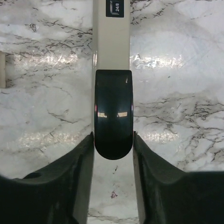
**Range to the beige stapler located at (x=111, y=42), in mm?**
Roughly 136 millimeters.

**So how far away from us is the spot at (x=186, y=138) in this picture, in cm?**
Roughly 19.8 centimeters.

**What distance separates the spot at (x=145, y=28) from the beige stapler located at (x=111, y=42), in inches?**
Roughly 2.4 inches.

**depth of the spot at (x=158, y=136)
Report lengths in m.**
Roughly 0.197 meters.

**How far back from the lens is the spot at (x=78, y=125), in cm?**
Roughly 19.2 centimeters.

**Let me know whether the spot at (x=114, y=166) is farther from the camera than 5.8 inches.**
Yes.

